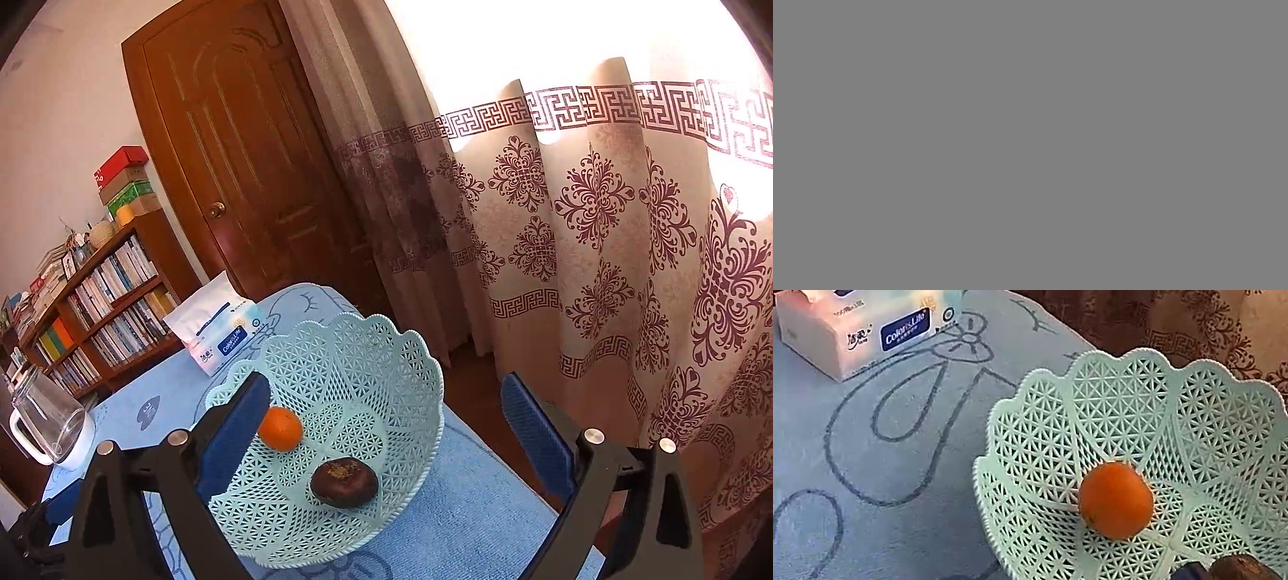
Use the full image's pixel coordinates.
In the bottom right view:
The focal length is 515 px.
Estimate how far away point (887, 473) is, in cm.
29.2
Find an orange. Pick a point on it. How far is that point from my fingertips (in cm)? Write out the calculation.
Where the fingertips would meet: at (968, 558), depth: about 13.1 cm
Orange: at (1113, 499), depth: about 24.1 cm
Ahead = object depth - fingertip depth = 24.1 - 13.1 = 11.0 cm
Right of the fingertips: about 7.0 cm
Down from the fingertips: about 0.1 cm
Distance = sqrt(ahead^2 + right^2 + down^2) = sqrt(11.0^2 + 7.0^2 + 0.1^2) = 13.0 cm
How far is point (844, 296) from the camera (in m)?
0.36
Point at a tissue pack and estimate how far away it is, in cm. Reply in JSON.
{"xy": [867, 325], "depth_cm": 36.0}
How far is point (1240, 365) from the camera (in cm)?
64.2
